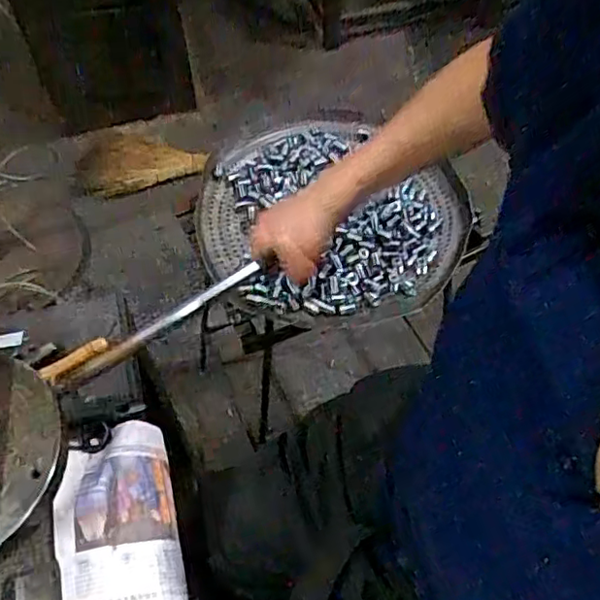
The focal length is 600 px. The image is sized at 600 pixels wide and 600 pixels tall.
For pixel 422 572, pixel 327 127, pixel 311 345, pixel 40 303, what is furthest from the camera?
pixel 40 303

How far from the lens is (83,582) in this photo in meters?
0.515

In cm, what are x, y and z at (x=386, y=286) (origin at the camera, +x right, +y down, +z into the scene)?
(11.6, -1.7, 79.9)

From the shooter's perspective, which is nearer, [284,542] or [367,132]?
[284,542]

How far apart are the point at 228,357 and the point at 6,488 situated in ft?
1.215

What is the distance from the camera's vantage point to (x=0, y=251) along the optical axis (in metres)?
1.607

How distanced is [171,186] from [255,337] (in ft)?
3.974

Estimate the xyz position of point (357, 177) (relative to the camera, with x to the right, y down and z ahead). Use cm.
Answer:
(5.2, -11.0, 53.9)

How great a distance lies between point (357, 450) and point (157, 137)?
5.091ft

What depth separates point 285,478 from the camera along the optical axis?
59.9cm

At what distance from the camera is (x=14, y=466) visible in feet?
1.536

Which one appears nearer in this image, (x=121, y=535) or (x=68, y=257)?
(x=121, y=535)

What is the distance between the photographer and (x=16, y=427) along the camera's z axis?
1.599 feet

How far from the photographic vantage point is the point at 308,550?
0.568 metres

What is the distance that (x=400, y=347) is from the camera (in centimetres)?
78.1

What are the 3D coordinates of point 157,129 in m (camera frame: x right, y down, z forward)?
(-0.455, -0.545, 1.923)

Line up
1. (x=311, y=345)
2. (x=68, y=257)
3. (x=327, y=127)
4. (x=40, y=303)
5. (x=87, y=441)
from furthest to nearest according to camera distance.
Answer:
(x=68, y=257)
(x=40, y=303)
(x=327, y=127)
(x=311, y=345)
(x=87, y=441)

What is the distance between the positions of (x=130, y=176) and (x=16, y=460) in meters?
1.488

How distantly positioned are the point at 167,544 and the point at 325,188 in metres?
0.364

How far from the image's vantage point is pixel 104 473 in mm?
569

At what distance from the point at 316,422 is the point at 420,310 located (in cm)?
23.3

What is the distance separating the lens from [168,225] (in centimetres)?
179.9

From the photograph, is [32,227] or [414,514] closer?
[414,514]
